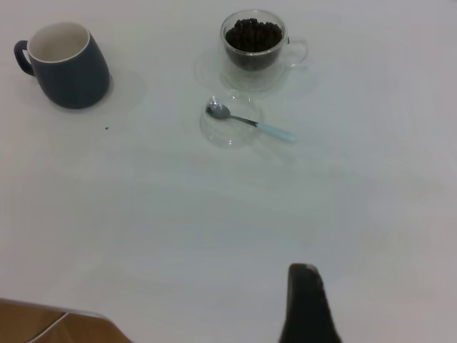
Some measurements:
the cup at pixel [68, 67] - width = 0.09 m
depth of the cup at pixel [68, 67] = 0.54 m
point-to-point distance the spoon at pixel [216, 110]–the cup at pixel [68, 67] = 0.19 m
